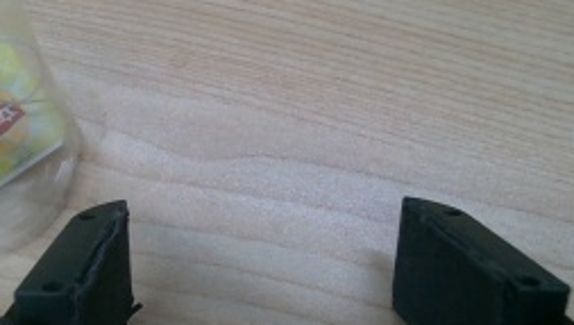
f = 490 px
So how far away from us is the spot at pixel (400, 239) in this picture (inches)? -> 3.7
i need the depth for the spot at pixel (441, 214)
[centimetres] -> 8.9
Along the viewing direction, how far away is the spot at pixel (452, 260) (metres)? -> 0.079
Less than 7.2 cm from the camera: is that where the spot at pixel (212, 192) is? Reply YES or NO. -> NO
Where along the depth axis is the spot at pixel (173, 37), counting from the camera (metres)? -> 0.145
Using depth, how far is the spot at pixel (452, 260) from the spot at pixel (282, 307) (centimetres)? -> 4.5
